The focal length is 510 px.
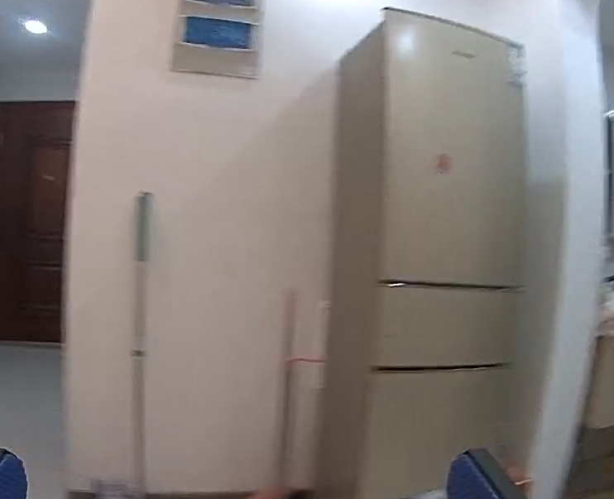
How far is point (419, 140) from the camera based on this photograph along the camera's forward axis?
4.727 feet

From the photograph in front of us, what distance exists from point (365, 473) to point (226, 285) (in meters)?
0.802

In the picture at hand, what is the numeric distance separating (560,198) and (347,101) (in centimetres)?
85.9

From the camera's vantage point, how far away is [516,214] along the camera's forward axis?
1540mm

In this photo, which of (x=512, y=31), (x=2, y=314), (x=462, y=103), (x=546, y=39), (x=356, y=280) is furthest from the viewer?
(x=2, y=314)

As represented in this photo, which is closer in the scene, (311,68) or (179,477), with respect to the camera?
(179,477)

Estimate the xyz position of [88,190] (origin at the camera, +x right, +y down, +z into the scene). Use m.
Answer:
(-0.748, -0.217, 1.640)

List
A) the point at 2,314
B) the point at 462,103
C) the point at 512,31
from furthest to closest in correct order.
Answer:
the point at 2,314
the point at 512,31
the point at 462,103

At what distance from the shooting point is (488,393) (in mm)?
1542

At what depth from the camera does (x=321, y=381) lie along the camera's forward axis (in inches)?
73.08

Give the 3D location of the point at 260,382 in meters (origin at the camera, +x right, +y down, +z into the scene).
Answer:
(-0.167, 0.485, 1.809)

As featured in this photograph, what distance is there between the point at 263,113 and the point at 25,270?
3114mm

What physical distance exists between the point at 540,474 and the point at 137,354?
1629 millimetres

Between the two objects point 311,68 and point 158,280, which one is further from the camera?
point 311,68

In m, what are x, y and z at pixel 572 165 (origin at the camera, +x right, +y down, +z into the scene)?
(0.995, -0.332, 1.704)

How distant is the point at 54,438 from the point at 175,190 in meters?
1.459

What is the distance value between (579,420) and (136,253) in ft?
6.070

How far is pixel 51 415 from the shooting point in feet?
8.128

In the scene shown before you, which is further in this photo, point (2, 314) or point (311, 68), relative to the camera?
point (2, 314)

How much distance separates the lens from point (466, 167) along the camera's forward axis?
1482mm

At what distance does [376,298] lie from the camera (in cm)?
145.3

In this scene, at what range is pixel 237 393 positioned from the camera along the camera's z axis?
5.855ft

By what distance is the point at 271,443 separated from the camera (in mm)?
1823
